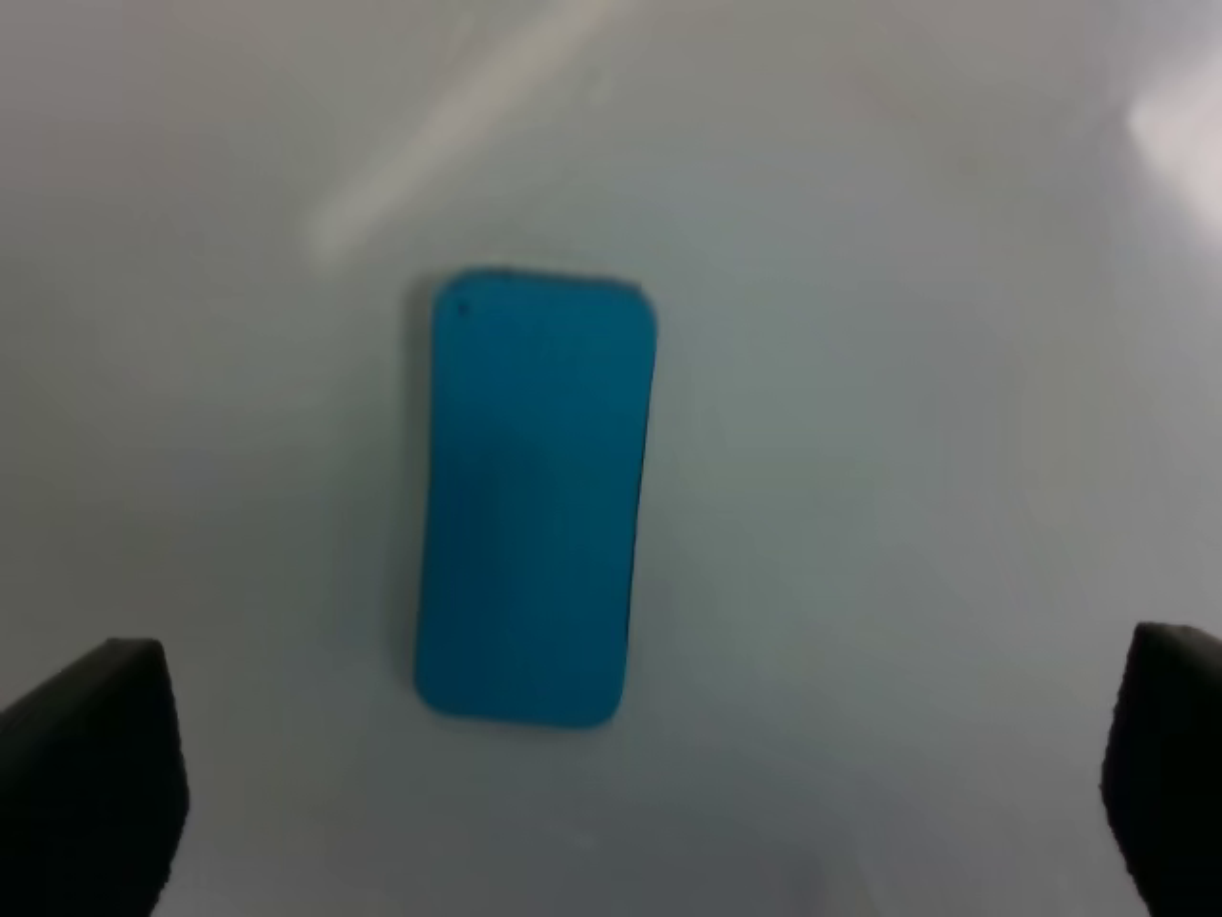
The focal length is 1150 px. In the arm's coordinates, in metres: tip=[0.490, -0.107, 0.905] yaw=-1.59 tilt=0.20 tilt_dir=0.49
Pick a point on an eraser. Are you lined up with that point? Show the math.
Eraser: at (537, 493)
Going straight down, the gripper lands at: (688, 458)
Gap right in the picture ≈ -0.032 m
Gap up in the picture ≈ -0.005 m
Picture right, in the arm's axes = (cos(yaw), sin(yaw)) = (cos(-1.59), sin(-1.59)) = (-0.019, -1.000)
Picture up, in the arm's axes = (-sin(yaw), cos(yaw)) = (1.000, -0.019)
Move = gap right * picture right + gap up * picture up = -0.032 * (-0.019, -1.000) + (-0.005) * (1.000, -0.019) = (-0.004, 0.032) m
Target = tip + move = (0.490, -0.107) + (-0.004, 0.032) = (0.486, -0.075) m
Distance to move = sqrt((-0.004)^2 + 0.032^2) = 0.032 m
Lined up (within 0.02 m)? 0.032 >= 0.02, so no
